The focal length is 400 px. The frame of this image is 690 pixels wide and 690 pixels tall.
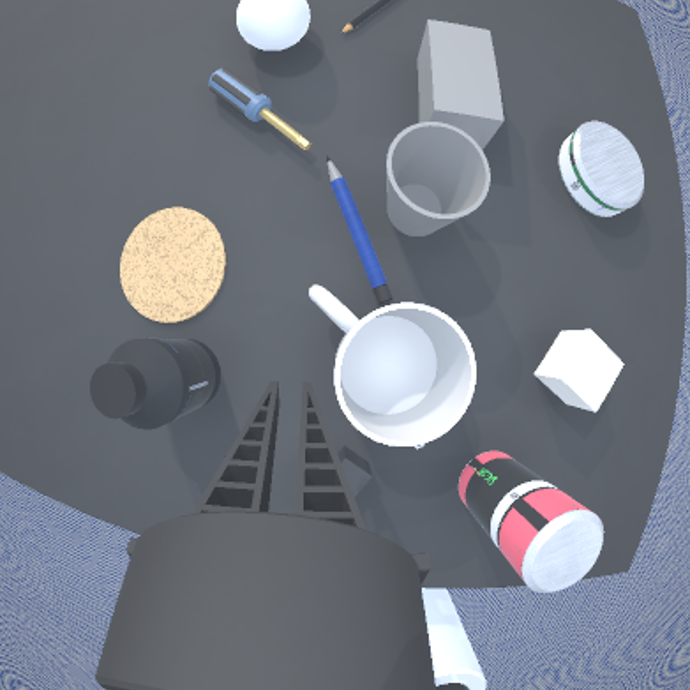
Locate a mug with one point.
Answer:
(401, 371)

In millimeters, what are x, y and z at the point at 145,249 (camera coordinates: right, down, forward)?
(-164, -76, 291)

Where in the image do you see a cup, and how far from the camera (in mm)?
(433, 177), 278 mm

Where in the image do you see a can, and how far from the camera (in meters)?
(532,521), 0.186 meters

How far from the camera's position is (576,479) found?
307mm

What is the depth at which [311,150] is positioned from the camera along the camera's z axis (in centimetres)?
29.7

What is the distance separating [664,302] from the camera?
0.306 metres

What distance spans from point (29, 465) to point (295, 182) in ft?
1.231

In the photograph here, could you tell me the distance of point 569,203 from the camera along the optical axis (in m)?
0.302

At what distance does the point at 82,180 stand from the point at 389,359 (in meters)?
0.323

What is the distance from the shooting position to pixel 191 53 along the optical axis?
0.957ft

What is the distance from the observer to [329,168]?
0.290m

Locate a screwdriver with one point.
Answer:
[251, 103]

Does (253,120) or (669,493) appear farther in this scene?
(669,493)

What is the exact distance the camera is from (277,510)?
302 mm

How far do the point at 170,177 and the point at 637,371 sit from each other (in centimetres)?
46.0

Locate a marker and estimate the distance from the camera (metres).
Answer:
(359, 235), 0.287 metres

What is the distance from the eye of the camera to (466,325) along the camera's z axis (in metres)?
0.302

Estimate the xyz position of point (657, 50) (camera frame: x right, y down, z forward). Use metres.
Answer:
(1.712, -1.467, 1.214)

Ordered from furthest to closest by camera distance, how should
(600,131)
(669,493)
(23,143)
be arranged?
1. (669,493)
2. (23,143)
3. (600,131)

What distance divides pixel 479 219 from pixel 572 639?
1.971 metres

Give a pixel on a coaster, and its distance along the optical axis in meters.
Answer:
(173, 265), 0.292 meters
